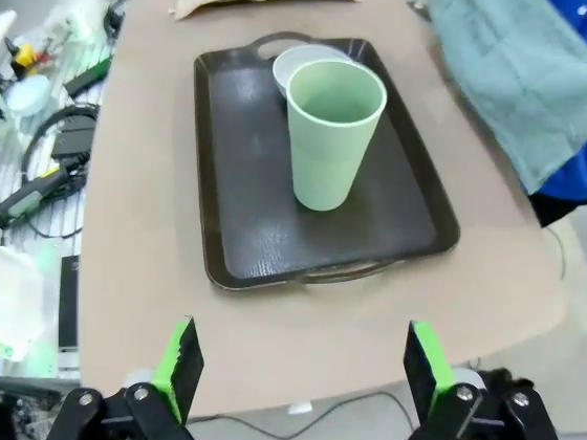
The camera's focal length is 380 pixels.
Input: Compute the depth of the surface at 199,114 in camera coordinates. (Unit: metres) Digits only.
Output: 0.495
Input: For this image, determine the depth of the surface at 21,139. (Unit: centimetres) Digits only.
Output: 68.8
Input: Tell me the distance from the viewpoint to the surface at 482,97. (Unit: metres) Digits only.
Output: 0.464
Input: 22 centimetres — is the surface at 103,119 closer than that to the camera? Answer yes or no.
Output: No
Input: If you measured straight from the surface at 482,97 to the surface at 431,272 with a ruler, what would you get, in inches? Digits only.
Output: 10.2
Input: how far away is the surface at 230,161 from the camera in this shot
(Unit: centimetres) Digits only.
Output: 47.5
